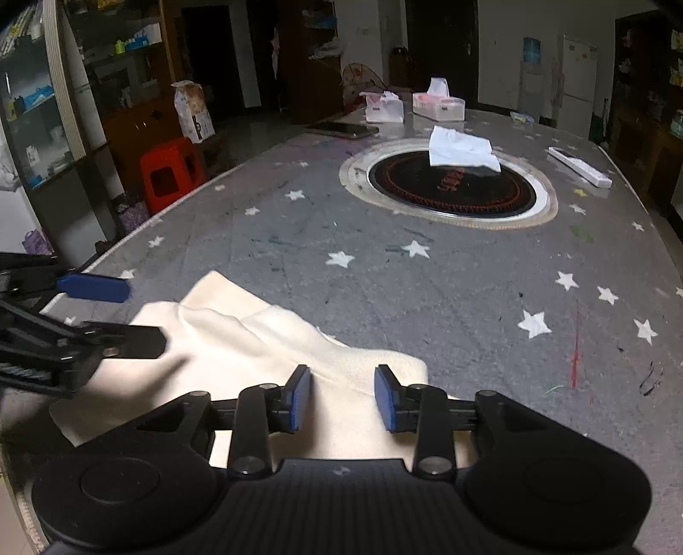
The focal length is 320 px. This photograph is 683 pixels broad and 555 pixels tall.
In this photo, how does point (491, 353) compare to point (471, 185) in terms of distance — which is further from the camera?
point (471, 185)

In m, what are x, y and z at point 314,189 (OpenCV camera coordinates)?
(-0.034, -0.134, 0.385)

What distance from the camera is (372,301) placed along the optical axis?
23.2 cm

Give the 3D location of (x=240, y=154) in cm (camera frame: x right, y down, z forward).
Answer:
(-97.7, -136.6, 275.6)

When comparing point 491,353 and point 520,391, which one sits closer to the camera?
point 520,391

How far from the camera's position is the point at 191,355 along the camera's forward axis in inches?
7.14

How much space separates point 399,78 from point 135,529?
4631mm

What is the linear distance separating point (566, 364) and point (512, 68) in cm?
490.2

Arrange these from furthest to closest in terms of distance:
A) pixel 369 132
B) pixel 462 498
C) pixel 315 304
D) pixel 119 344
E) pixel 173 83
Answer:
pixel 173 83
pixel 369 132
pixel 315 304
pixel 119 344
pixel 462 498

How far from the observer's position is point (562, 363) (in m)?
0.174

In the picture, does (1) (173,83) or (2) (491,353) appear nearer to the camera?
(2) (491,353)

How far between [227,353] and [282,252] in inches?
5.19

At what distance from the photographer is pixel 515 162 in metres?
0.447

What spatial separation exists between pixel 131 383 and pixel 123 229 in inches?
69.16

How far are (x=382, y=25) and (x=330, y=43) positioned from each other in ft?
2.355

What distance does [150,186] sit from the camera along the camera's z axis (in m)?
1.601

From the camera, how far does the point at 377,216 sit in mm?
324

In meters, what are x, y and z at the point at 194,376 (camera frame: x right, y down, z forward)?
(-0.084, 0.046, 0.162)

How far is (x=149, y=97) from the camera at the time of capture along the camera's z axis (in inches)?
63.54

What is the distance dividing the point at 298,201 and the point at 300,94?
3.740 m

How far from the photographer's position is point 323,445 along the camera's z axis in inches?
5.28

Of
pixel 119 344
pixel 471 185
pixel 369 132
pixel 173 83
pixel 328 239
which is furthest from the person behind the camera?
pixel 173 83

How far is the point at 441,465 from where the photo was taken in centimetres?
5.5
